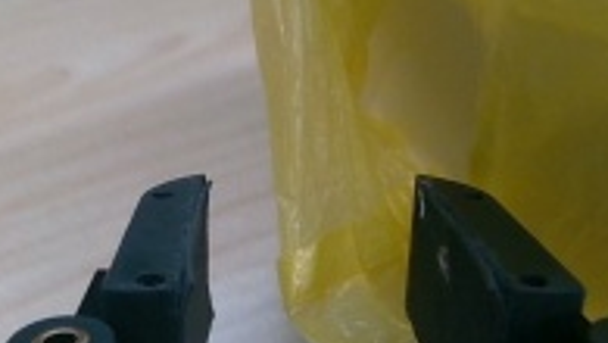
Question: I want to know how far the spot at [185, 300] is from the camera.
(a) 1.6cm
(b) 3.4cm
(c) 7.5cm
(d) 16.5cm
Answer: (c)

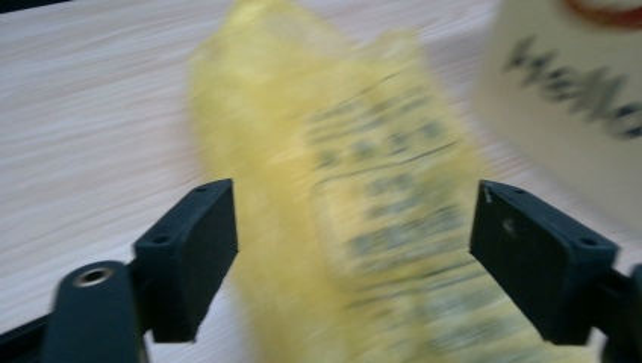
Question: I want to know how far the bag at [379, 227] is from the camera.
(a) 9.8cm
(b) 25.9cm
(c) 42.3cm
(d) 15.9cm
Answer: (d)

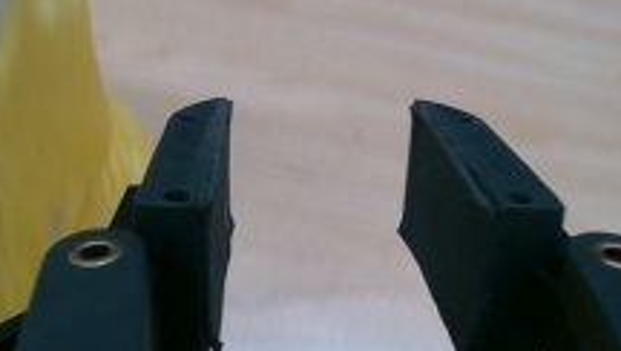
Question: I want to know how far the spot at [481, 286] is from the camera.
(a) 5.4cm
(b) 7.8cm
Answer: (b)

